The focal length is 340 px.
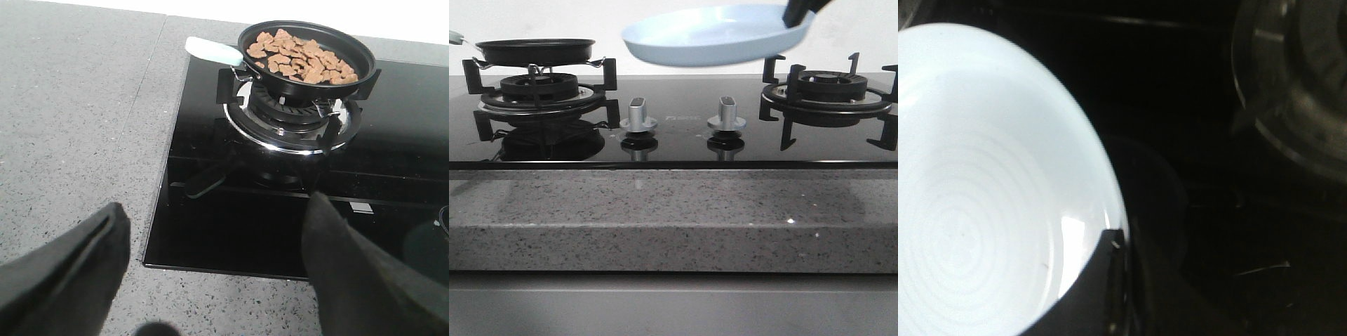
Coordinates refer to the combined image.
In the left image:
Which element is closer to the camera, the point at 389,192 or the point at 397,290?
the point at 397,290

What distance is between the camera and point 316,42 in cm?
47.4

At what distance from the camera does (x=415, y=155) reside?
431 mm

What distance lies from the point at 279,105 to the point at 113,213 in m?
0.344

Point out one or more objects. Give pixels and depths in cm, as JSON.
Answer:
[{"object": "grey speckled table", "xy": [76, 104], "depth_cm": 44.6}, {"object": "black frying pan", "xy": [309, 52], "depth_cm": 43.7}]

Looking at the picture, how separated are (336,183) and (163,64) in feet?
1.044

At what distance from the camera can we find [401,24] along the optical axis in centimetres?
66.8

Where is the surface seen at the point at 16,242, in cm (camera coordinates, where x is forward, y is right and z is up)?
(30.4, -18.3, -7.9)

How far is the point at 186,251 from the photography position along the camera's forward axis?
1.013ft

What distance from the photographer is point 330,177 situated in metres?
0.390

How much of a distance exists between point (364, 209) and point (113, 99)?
339 millimetres

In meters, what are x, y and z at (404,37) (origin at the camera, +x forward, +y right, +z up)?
(0.688, 0.356, 0.229)

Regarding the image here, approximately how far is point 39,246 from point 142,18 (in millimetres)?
477

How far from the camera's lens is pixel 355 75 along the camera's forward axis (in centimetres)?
41.5

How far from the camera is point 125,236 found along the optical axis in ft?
0.346

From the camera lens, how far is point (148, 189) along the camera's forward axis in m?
0.358

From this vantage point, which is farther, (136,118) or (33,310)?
(136,118)

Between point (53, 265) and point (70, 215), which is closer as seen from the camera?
point (53, 265)
